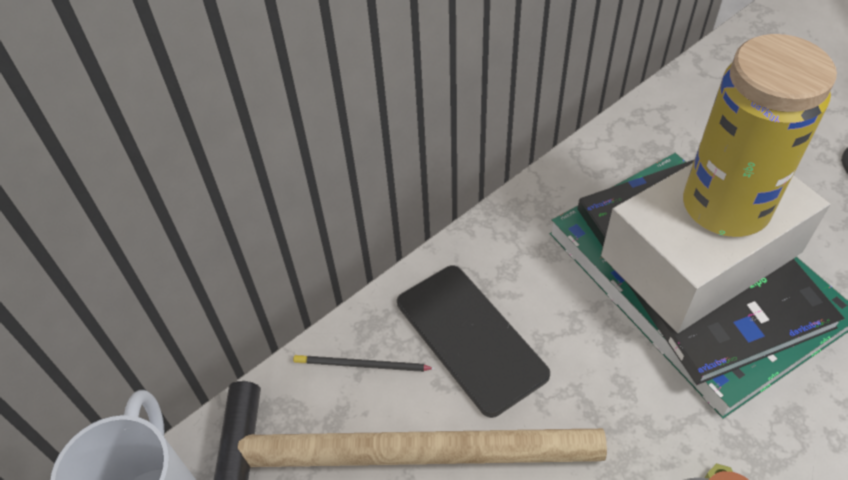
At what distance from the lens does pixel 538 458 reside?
60.2cm

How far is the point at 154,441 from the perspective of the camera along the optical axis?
0.57 meters

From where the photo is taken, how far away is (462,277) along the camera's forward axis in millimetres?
718

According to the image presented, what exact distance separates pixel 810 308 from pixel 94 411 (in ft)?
2.27

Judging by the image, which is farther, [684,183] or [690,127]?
[690,127]

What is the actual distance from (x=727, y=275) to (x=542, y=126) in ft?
1.78

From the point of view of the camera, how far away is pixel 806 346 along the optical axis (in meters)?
0.65

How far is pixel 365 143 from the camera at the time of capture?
0.85 m

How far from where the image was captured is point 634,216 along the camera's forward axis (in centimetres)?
63.0

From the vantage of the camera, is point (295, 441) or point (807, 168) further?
point (807, 168)

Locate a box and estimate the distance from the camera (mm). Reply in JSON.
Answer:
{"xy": [699, 256], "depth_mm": 604}

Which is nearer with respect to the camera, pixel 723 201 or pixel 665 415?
pixel 723 201

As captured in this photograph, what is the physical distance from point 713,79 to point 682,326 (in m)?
0.37

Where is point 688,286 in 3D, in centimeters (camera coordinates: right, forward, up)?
(20.2, 59.5, -3.5)

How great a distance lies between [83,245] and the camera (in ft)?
2.19

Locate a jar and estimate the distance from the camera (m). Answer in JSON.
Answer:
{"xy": [757, 133], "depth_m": 0.523}

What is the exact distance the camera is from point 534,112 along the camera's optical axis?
107.1cm

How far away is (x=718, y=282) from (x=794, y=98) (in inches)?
6.48

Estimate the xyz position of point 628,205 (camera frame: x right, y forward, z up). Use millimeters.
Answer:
(167, 637, 28)
